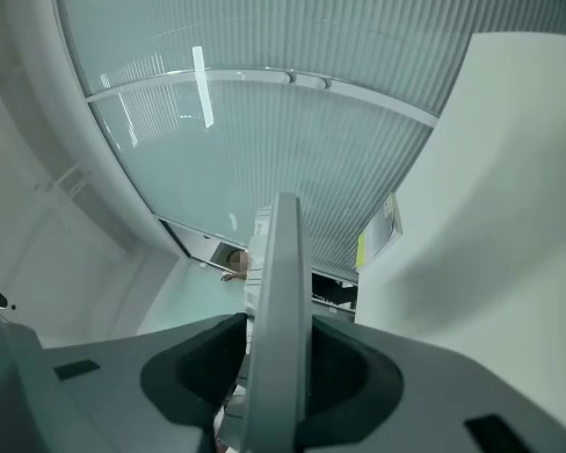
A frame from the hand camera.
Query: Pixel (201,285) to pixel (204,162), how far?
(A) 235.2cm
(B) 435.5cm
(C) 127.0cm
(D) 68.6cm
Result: C
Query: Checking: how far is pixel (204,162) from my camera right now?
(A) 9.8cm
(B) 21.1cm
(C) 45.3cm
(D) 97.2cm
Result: C
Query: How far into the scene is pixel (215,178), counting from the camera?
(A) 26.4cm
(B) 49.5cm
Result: B
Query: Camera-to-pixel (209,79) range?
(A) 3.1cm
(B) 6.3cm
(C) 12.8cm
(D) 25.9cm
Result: D
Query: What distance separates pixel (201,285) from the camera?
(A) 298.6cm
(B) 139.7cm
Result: B
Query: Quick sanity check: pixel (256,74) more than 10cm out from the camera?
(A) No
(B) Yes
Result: B
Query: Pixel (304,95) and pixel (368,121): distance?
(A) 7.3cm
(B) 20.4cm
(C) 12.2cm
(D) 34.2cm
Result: C
